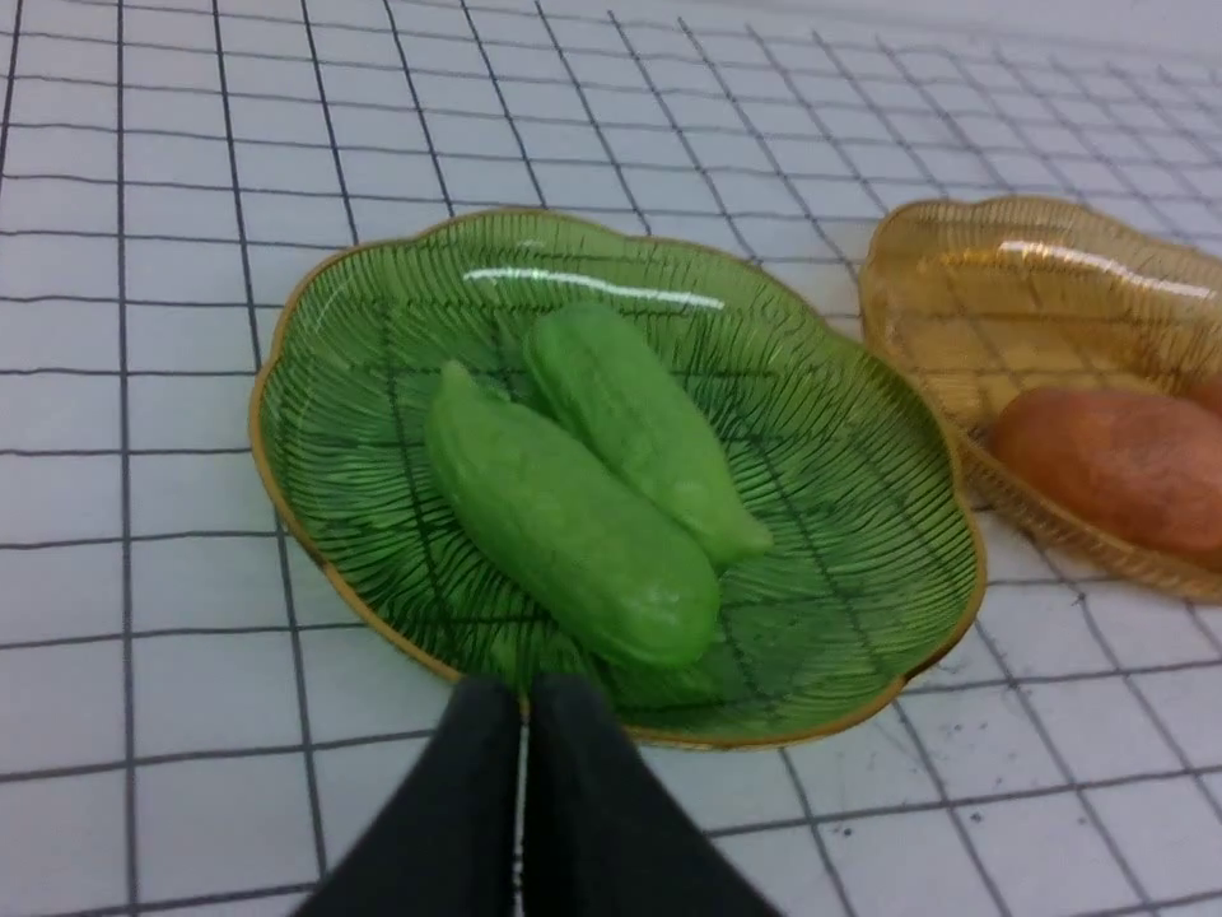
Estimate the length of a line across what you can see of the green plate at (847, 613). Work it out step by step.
Actual size ≈ 24.2 cm
Edge pixels: (266, 364), (982, 590)
Size in the image = sqrt((982 - 266)^2 + (590 - 364)^2) = 751 px
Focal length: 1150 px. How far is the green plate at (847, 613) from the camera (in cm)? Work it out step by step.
Depth = focal length * actual size / size in the image = 1150 * 24.2 / 751 = 37.1 cm
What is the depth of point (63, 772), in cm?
30.8
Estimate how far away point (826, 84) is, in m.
0.70
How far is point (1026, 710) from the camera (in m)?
0.39
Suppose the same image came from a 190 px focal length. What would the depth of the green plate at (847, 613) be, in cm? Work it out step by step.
Depth = focal length * actual size / size in the image = 190 * 24.2 / 751 = 6.1 cm
